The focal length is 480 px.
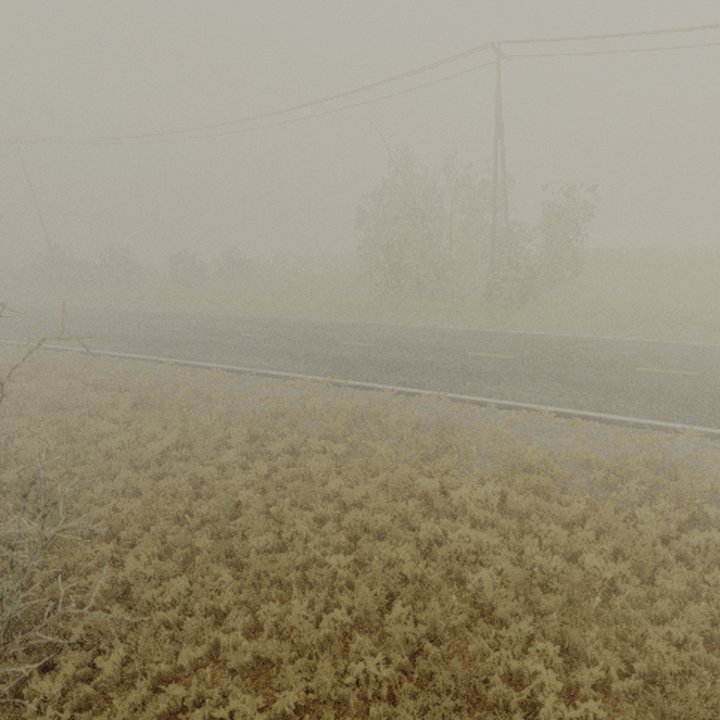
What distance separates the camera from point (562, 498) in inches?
381

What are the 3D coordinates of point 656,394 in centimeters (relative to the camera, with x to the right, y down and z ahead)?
(874, 102, 1334)

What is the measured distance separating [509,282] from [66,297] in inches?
1366

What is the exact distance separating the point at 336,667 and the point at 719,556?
21.5 feet

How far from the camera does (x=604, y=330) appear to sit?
20.2 m

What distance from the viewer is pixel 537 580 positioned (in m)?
7.44

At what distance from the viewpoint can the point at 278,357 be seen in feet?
67.0

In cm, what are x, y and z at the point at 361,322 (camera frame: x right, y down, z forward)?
(15, -180, 2463)

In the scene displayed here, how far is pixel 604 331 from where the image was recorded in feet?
65.4

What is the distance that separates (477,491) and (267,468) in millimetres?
5151

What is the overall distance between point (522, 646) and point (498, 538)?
76.3 inches

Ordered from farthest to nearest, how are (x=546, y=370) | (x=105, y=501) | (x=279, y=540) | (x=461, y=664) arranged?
1. (x=546, y=370)
2. (x=105, y=501)
3. (x=279, y=540)
4. (x=461, y=664)

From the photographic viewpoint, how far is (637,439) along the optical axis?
11.6m

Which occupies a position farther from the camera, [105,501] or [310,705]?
[105,501]

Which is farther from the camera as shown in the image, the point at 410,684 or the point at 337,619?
the point at 337,619

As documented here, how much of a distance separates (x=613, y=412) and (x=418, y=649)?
29.8ft

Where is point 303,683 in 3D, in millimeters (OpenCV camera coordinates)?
(-805, 4622, 6475)

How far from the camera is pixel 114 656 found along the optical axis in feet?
23.2

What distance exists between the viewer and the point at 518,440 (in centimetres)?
1194

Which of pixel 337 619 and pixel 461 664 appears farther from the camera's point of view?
pixel 337 619

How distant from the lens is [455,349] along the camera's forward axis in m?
18.8

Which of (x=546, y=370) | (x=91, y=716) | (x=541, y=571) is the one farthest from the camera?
(x=546, y=370)
